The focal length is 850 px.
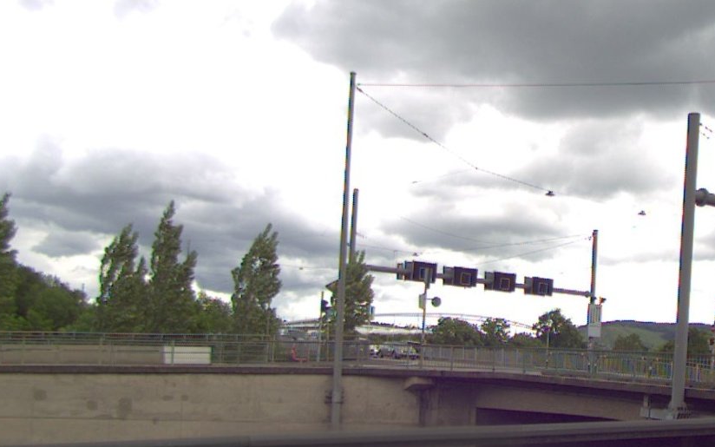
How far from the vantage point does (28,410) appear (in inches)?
1232

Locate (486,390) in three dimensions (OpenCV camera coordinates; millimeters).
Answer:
(5558, 6915, 36373)

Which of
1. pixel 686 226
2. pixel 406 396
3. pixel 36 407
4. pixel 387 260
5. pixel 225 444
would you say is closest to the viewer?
pixel 686 226

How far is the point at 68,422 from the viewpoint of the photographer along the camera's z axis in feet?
104

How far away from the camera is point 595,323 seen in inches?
2440

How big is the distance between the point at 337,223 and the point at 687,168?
1555cm

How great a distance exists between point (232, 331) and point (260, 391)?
39.2ft

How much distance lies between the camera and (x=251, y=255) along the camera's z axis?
153ft

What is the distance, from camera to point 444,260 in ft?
191

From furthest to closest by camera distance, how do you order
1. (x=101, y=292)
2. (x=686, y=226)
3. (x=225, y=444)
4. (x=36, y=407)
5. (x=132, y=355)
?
(x=101, y=292) > (x=132, y=355) > (x=225, y=444) > (x=36, y=407) > (x=686, y=226)

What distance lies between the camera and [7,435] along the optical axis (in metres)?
30.9

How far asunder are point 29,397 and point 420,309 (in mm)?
15168

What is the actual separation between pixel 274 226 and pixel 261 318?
5.13m

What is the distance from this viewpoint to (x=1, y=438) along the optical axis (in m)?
30.8

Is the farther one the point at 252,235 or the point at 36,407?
the point at 252,235

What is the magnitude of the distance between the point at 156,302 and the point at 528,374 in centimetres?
2498

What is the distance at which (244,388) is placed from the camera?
3410cm

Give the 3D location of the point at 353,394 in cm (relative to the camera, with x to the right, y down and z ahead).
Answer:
(-17, 687, 3574)

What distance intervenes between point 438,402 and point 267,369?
779 cm

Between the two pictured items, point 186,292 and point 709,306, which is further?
point 709,306

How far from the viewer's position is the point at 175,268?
50.2m

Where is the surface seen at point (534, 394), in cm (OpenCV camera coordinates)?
(702, 647, 3307)

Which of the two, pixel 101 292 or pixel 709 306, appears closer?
pixel 101 292
